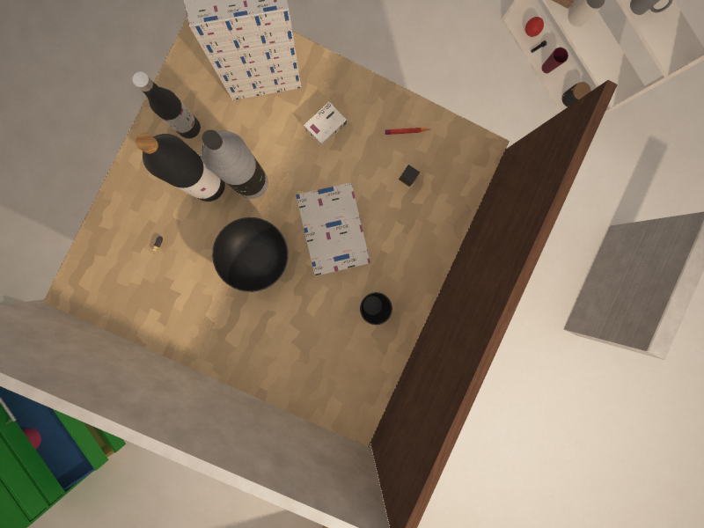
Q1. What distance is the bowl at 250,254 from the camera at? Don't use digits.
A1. Ninety-one centimetres

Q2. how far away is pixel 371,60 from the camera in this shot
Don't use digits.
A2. One hundred seventy-three centimetres

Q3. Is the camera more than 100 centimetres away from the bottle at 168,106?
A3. No

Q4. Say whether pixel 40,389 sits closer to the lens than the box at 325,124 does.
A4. Yes

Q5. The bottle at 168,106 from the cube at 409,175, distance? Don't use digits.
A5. Fifty-eight centimetres

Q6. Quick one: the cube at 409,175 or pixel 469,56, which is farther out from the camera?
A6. Pixel 469,56

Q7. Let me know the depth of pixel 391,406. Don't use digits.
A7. Ninety-seven centimetres

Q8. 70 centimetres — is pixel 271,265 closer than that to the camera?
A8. No

